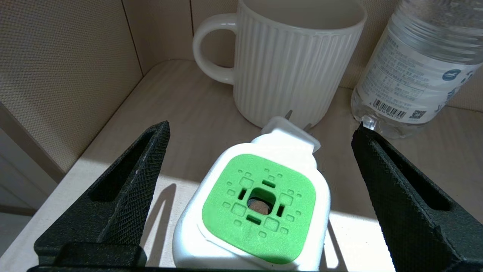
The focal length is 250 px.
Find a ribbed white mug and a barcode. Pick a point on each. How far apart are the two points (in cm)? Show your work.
Ribbed white mug: at (297, 34), depth: about 16.0 cm
Barcode: at (393, 112), depth: about 21.0 cm
Difference across the image: about 10.5 cm
Depth difference = 21.0 - 16.0 = 5.0 cm
Total distance = sqrt(difference across the image^2 + depth difference^2) = sqrt(10.5^2 + 5.0^2) = 11.6 cm
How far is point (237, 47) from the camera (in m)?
0.19
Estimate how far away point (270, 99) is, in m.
0.20
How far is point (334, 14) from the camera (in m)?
0.20
